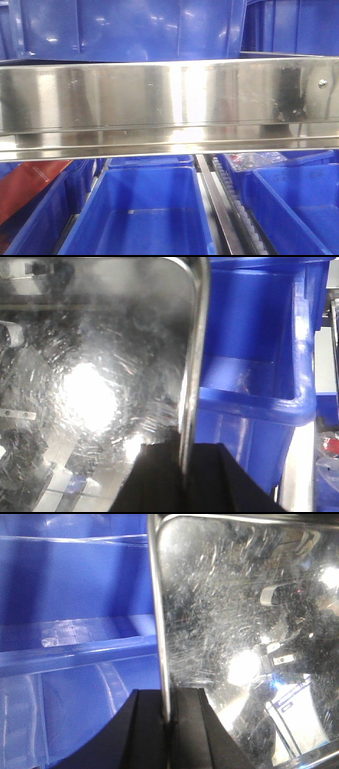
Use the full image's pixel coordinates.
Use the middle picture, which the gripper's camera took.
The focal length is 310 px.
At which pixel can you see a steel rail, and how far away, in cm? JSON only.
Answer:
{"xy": [299, 479], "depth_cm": 38.4}

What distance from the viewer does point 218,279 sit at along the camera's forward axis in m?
0.53

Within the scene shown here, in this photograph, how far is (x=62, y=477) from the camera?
7.15 inches

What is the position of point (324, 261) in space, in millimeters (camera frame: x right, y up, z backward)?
(229, 182, -453)

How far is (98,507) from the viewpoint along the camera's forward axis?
0.17 m

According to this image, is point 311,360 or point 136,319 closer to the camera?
point 136,319

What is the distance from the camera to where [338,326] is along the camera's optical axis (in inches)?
25.50

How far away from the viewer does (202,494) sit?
0.294ft

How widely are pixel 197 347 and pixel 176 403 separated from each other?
43 mm

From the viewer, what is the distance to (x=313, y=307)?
0.49 metres

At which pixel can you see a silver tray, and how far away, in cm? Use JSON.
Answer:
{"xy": [84, 365], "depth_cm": 18.8}

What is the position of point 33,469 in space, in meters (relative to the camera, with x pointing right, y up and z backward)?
(-0.082, -0.051, -0.190)

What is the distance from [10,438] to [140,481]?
5.27 inches

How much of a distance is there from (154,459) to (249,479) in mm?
33

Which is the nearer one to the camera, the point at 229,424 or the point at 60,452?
the point at 60,452

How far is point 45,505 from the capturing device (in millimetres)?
186

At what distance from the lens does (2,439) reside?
0.652 ft

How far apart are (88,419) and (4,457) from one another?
62 mm
